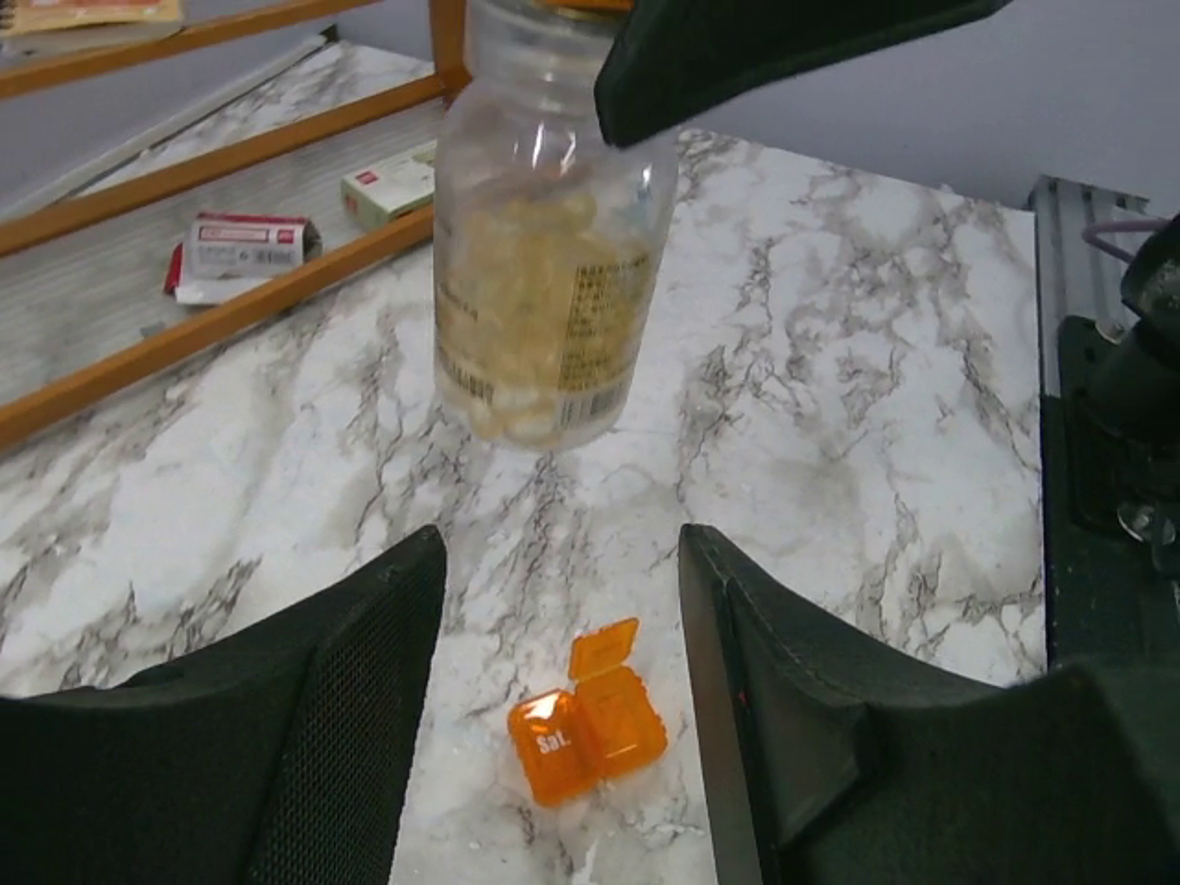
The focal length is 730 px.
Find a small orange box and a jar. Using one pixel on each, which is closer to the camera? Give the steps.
Small orange box: at (579, 738), depth ≈ 28.6 cm
Jar: at (550, 220), depth ≈ 13.5 cm
Depths: 13.5 < 28.6
Closer to the camera: jar
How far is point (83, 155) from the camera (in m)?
0.570
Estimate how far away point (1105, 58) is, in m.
0.574
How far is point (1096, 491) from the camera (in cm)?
41.2
